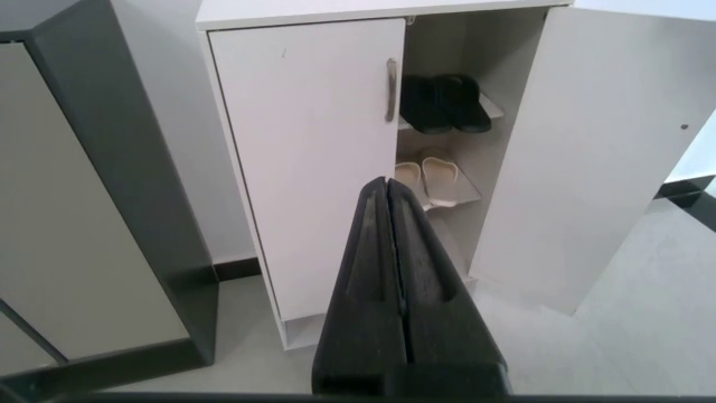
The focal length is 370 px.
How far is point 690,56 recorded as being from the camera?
0.453 metres

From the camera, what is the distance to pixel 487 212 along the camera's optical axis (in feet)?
2.413

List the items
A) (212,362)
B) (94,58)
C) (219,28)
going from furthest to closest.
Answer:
(212,362)
(94,58)
(219,28)

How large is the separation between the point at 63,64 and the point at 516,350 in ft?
3.302

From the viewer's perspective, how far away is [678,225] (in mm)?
1184

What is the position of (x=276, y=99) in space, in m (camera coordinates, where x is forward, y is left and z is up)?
(0.476, 0.100, 0.139)

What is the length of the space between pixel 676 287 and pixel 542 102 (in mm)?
862

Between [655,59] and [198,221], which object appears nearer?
[655,59]

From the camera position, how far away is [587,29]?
487 millimetres

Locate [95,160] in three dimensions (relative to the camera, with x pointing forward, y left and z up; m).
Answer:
(0.478, 0.334, 0.060)

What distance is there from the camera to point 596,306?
0.982 m

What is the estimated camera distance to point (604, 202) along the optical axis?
607 mm

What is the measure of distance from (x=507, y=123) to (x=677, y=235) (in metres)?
0.947

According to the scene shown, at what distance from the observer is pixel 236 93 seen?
0.461 m

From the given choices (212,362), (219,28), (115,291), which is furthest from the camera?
(212,362)

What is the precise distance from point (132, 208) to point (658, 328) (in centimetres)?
122.5

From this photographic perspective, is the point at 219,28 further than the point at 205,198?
No

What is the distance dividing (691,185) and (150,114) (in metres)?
1.714

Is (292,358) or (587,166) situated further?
(292,358)

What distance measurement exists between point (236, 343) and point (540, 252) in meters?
0.722

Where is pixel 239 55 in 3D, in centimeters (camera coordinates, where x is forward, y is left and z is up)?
(43.4, 13.4, 17.8)

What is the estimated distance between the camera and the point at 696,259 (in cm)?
109.6

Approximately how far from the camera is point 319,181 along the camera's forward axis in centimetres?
57.6
